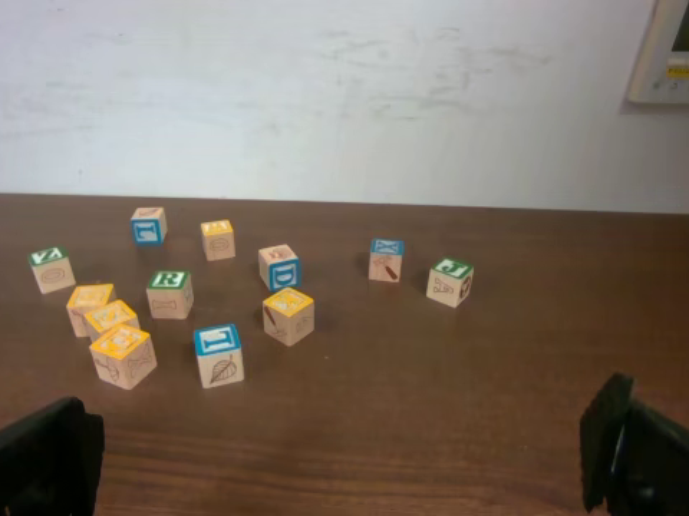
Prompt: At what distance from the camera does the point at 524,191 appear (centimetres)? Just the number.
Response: 61.9

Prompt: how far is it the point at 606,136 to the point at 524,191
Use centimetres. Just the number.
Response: 11.0

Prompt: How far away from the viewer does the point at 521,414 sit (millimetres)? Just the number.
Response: 321

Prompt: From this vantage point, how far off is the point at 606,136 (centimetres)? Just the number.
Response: 58.0

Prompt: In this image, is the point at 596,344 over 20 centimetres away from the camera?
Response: yes

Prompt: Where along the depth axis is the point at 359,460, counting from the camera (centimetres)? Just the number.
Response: 28.2

